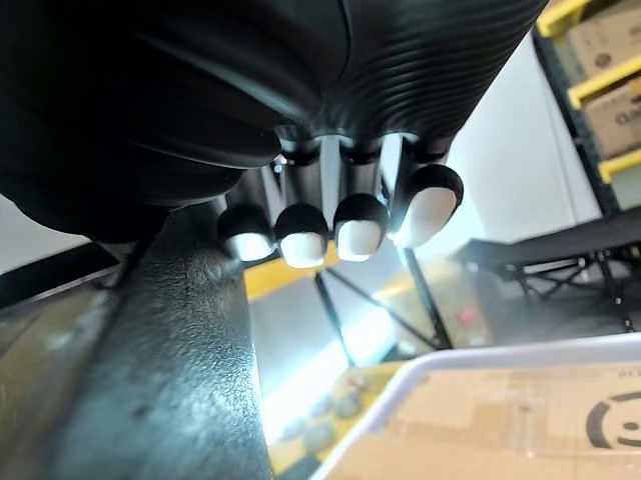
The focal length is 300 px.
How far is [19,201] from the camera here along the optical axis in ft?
0.204

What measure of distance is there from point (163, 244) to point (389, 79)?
0.066 meters

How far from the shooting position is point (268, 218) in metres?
0.112

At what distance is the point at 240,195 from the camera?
105 millimetres

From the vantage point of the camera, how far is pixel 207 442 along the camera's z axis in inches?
2.99

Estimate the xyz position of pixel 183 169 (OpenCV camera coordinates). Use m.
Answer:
(-0.030, -0.019, 0.069)

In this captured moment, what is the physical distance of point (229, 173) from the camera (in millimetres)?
78

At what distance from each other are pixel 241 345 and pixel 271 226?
0.142ft

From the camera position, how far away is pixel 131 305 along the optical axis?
0.064m

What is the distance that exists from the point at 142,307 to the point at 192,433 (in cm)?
3.2

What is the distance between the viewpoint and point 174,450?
0.217 ft

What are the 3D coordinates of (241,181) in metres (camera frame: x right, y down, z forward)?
(-0.025, -0.025, 0.102)

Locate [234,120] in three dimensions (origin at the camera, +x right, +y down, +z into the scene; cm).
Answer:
(-1.6, -2.7, 6.2)

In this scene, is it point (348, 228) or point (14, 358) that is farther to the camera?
point (348, 228)

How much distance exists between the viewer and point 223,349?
0.089 m

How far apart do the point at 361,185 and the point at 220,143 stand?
0.057 meters

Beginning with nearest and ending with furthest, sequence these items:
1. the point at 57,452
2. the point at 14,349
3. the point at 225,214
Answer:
1. the point at 57,452
2. the point at 14,349
3. the point at 225,214

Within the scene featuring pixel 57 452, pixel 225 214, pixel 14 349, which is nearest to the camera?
pixel 57 452

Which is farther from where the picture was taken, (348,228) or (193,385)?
(348,228)

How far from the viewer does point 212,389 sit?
8.2 centimetres

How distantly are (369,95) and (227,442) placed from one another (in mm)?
96

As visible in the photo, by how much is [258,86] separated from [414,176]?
0.061 meters
